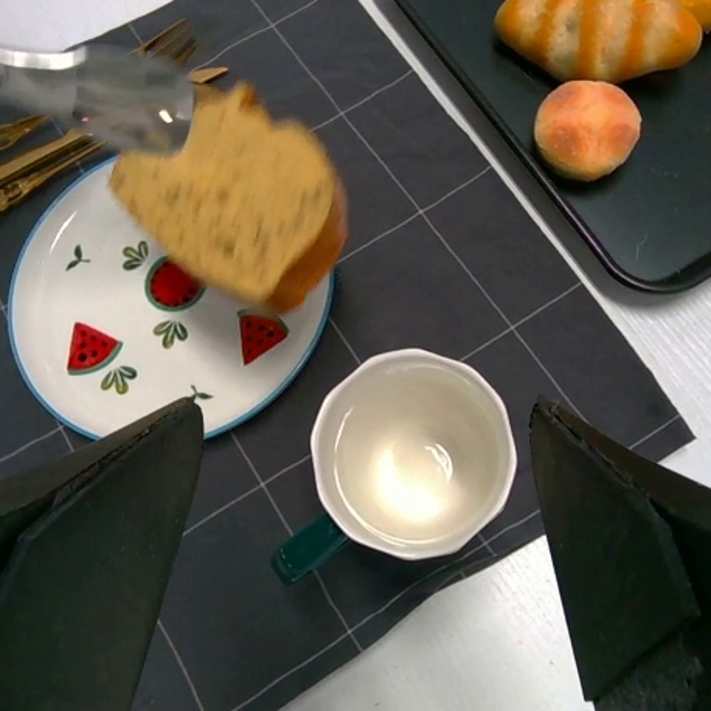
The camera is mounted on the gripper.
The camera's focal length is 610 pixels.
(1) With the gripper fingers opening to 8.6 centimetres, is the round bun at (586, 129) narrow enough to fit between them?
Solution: Yes.
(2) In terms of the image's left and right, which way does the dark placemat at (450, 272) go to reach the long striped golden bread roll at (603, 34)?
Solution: Right.
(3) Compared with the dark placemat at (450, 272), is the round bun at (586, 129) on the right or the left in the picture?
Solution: Right.
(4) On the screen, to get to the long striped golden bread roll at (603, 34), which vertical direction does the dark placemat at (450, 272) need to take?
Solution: Up.
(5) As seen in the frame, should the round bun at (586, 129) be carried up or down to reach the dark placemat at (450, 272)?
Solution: Down.
